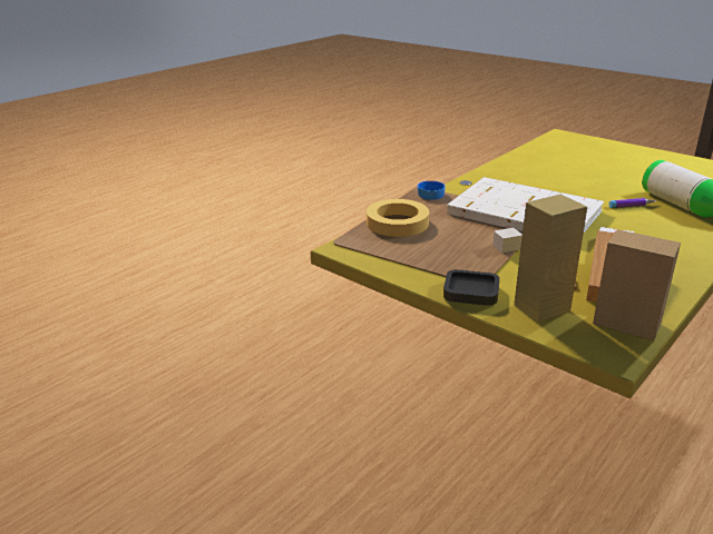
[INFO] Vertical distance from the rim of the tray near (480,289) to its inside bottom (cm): 0.8cm
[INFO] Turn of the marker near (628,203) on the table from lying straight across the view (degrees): 8 deg
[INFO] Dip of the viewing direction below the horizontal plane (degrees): 29 deg
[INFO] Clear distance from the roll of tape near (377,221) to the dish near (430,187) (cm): 6.8cm
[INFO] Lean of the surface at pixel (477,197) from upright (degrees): 90 deg
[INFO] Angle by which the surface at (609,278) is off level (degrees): 90 deg
